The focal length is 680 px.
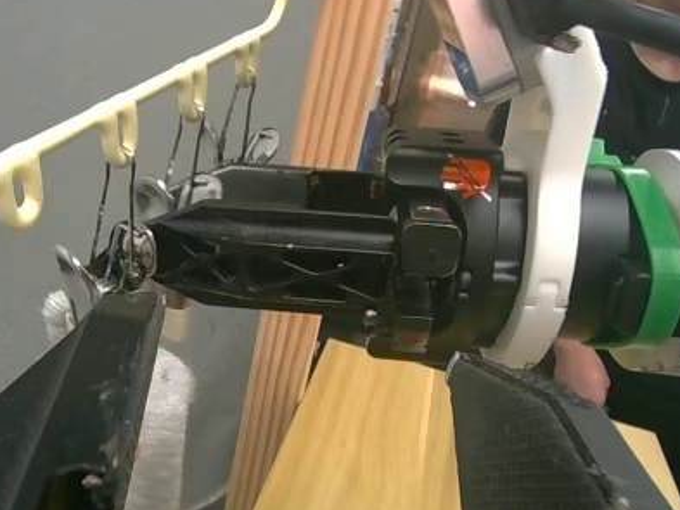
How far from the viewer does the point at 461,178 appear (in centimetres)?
15.3

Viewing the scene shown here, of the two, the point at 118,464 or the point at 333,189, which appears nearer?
the point at 118,464

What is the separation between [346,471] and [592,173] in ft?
1.074

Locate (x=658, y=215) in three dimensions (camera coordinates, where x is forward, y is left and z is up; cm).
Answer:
(16.2, -7.1, 0.9)

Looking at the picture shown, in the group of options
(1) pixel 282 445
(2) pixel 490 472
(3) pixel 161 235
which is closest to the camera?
(2) pixel 490 472

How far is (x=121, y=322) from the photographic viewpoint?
0.260 ft

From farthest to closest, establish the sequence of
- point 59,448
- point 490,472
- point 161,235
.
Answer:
point 161,235 > point 490,472 > point 59,448

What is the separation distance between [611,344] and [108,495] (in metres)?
0.136

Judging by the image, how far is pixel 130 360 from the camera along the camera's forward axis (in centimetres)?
7.3

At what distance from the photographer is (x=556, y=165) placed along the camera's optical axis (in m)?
0.152

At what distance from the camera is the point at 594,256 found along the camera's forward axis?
0.158 m

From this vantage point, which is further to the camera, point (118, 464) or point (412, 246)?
point (412, 246)

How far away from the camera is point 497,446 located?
8.8 cm

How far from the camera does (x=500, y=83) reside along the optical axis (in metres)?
0.144

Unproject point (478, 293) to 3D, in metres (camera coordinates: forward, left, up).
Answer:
(0.155, -0.030, -0.009)

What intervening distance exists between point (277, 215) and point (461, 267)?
41mm

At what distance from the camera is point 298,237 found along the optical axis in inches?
5.75

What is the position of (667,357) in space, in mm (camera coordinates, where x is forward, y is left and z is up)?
(169, -78, -25)

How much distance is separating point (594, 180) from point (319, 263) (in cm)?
6.7

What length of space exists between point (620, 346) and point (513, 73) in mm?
69

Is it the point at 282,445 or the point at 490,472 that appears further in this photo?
the point at 282,445

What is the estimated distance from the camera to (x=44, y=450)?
0.199ft
